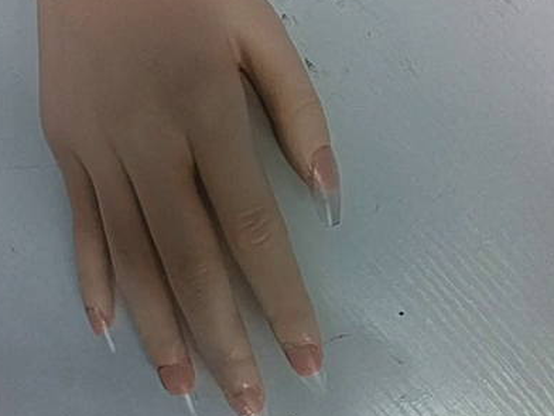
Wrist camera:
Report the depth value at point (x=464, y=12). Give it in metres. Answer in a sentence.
In this image, the depth of point (x=464, y=12) is roughly 0.165 metres.
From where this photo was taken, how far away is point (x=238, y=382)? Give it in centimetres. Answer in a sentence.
The camera sees point (x=238, y=382) at a depth of 13.8 centimetres.
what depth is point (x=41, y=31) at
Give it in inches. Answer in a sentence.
Measured from the camera, point (x=41, y=31) is 5.8 inches away.
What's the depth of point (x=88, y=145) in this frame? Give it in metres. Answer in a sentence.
From the lens, point (x=88, y=145) is about 0.142 metres away.
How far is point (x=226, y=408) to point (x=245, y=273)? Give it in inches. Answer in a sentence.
Going straight from point (x=226, y=408) to point (x=245, y=273) covers 2.0 inches.
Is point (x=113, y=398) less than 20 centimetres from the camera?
Yes
